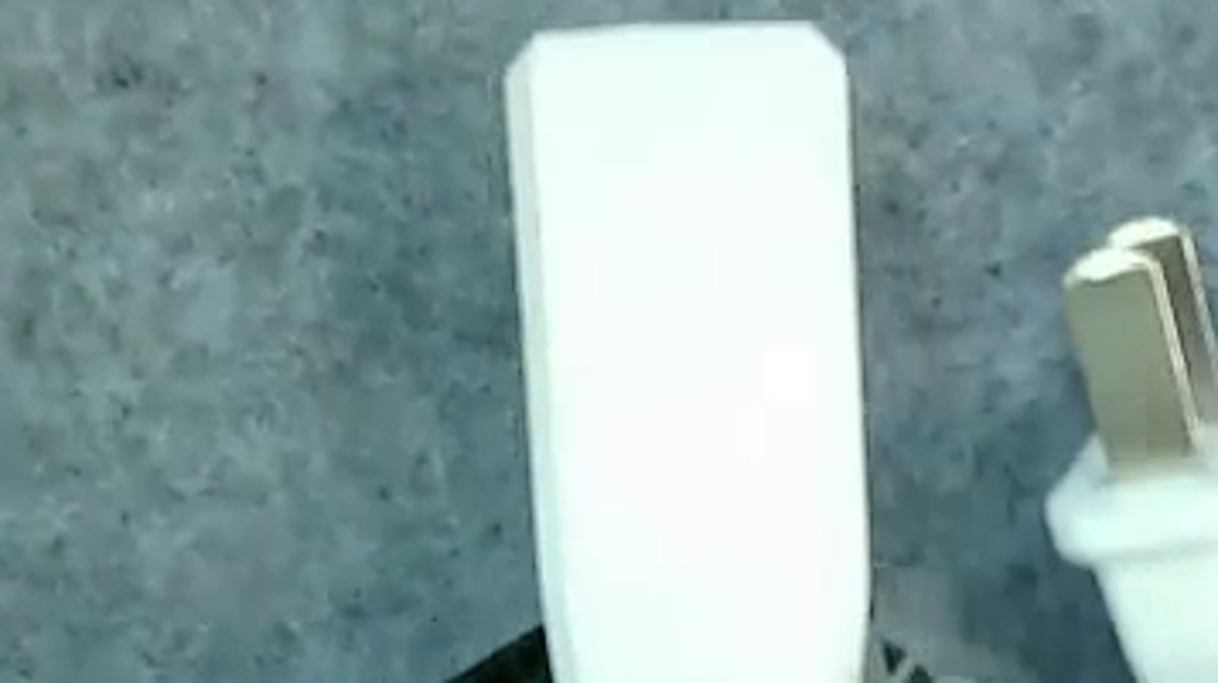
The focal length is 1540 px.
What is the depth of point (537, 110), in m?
0.10
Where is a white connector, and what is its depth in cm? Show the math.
Location: (684, 151)
Edges: (532, 459), (862, 443)
Size in pixels = sqrt((862 - 532)^2 + (459 - 443)^2) = 330 px
Real size ≈ 2.2 cm
Depth = focal length * real size / size in pixels = 1540 * 2.2 / 330 = 10.3 cm
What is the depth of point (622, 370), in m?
0.10
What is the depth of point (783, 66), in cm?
9.5
